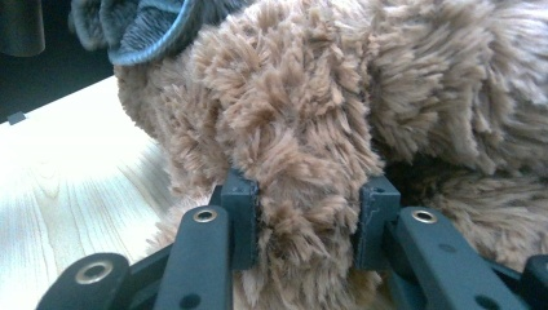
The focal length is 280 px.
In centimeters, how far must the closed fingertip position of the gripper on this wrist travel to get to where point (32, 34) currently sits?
15.2

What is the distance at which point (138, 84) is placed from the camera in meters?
0.168

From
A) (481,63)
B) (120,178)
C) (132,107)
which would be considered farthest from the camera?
(120,178)

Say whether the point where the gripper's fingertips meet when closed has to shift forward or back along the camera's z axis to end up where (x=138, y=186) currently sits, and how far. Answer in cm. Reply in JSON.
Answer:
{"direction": "forward", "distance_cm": 12.1}

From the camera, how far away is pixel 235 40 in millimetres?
86

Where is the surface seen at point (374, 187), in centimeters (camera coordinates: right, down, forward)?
(2.8, 0.9, 7.8)

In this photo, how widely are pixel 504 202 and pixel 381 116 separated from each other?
0.158ft

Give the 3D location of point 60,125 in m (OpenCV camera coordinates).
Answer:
(-0.289, -0.039, 0.378)

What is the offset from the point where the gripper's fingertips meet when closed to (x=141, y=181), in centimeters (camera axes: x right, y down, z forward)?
(-12.1, 1.6, 12.6)

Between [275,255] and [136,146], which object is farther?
[136,146]

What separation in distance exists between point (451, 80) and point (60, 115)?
1.626ft

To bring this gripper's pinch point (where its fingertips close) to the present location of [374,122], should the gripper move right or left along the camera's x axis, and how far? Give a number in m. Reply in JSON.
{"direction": "right", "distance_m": 0.023}

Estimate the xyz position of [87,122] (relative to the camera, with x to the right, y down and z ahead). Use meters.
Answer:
(-0.245, -0.043, 0.368)

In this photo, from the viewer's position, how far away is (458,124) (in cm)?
8.2

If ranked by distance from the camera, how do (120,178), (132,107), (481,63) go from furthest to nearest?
1. (120,178)
2. (132,107)
3. (481,63)

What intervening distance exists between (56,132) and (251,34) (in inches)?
15.31

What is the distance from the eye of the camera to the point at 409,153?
9.2 centimetres

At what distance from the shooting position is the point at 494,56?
0.076 meters

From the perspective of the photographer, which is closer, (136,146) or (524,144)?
(524,144)

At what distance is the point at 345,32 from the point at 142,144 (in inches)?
10.25

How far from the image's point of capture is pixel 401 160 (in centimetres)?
10.1

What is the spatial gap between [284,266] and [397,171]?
5.8 centimetres

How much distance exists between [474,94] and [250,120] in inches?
2.54

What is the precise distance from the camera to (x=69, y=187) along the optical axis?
0.254 metres

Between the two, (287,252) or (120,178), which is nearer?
(287,252)

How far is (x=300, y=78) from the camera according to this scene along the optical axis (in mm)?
81

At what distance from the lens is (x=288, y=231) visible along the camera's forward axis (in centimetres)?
7.9
